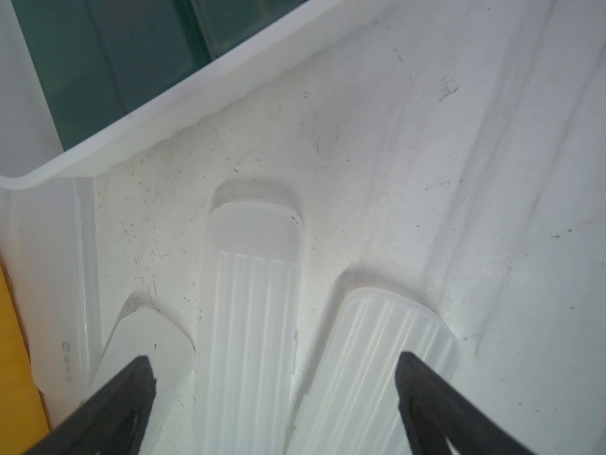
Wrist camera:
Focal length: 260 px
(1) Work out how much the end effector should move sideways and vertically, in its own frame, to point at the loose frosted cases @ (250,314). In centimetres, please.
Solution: Left: 1.9 centimetres and down: 7.0 centimetres
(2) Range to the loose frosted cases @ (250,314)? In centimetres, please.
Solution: 21.1 centimetres
